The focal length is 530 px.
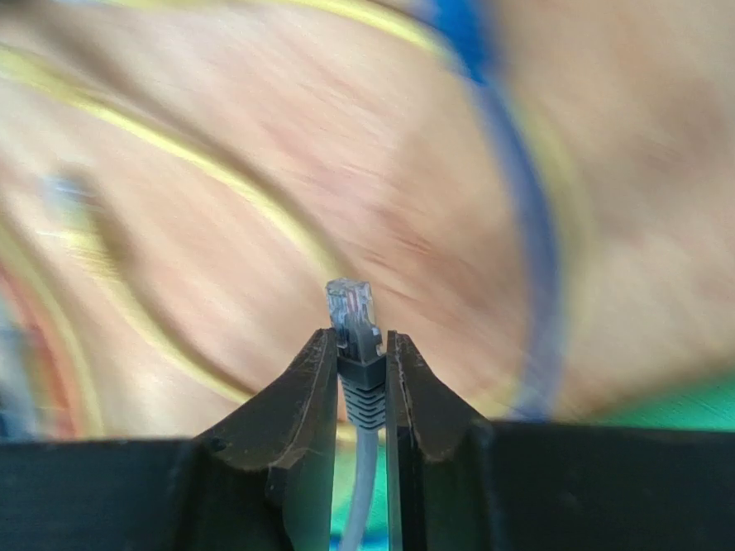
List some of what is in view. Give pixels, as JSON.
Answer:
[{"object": "grey cable", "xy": [355, 518]}]

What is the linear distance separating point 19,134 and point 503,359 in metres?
0.203

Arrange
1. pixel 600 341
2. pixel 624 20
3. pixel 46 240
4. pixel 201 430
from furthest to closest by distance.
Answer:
1. pixel 201 430
2. pixel 46 240
3. pixel 600 341
4. pixel 624 20

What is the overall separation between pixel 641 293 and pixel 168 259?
0.580 ft

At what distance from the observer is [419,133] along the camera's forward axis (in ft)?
0.557

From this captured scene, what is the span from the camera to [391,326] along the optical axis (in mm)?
208

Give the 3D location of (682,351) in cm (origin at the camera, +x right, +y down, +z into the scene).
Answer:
(11.1, 2.7, 18.9)

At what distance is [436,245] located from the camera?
18.7cm

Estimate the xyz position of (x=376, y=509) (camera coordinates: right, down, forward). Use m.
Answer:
(0.004, 0.104, 0.236)

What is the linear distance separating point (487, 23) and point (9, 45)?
0.161m

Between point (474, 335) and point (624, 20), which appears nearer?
point (624, 20)

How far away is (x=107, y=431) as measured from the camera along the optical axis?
0.908 feet

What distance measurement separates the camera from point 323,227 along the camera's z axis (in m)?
0.193

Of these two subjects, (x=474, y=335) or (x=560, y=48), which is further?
(x=474, y=335)

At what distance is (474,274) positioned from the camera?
0.190 m

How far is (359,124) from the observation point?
0.172 metres

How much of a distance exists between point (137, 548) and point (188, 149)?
0.177 metres

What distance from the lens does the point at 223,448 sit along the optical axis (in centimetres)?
7.1
